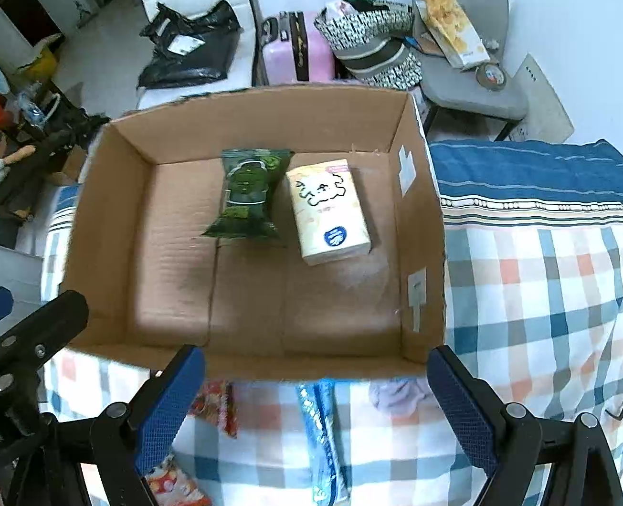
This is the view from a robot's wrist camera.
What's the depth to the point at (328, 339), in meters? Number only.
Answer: 0.292
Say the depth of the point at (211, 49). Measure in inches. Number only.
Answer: 31.2
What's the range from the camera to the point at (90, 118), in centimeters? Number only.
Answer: 126.5
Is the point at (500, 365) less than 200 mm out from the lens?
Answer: no
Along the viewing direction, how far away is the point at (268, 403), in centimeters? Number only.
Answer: 27.7
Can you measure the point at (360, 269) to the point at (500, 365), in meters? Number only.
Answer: 0.203
